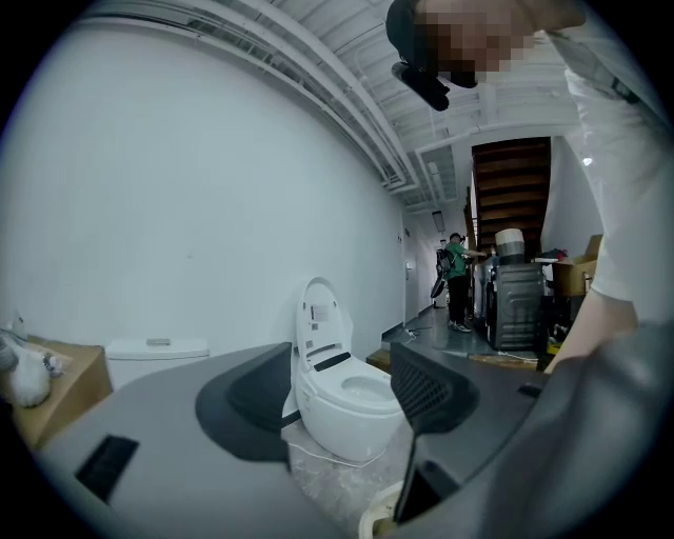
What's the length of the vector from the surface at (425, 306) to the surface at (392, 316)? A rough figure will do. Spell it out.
Nine feet.
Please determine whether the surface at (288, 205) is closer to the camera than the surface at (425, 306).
Yes.
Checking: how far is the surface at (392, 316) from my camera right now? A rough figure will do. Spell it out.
Seven feet.
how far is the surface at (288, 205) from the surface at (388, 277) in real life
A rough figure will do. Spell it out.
Five feet.
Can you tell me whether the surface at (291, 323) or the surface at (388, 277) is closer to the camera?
The surface at (291, 323).
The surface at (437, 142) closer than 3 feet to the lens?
No.
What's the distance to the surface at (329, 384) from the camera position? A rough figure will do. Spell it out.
Two feet.
